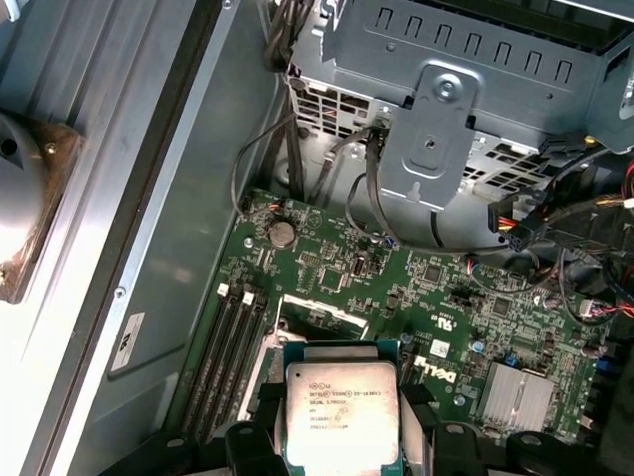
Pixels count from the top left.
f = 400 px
From the viewpoint of this photo, point (163, 196) is 17.1cm away.
From the viewpoint of this photo, the green motherboard at (327, 257) is 31.5cm away.
From the viewpoint of this photo, point (190, 172) is 21.2cm away.
From the viewpoint of this photo, point (414, 321) is 30.8cm away.
